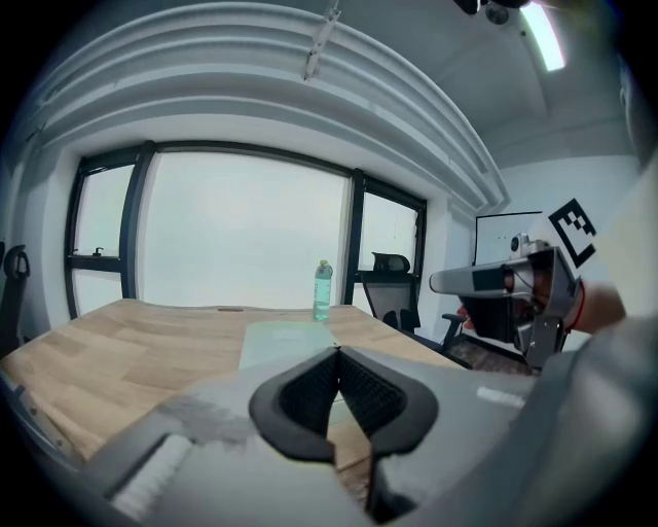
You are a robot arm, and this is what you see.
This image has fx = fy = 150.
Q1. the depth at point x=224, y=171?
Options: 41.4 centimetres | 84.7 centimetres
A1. 84.7 centimetres

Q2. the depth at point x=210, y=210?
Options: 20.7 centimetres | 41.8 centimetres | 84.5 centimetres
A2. 84.5 centimetres

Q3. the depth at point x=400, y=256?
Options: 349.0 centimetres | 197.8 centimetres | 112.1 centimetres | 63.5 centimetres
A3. 112.1 centimetres

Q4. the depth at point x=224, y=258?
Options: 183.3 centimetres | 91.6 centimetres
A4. 91.6 centimetres

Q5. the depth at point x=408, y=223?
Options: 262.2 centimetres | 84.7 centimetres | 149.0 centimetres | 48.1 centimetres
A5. 149.0 centimetres

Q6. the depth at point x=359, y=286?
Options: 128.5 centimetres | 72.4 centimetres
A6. 128.5 centimetres

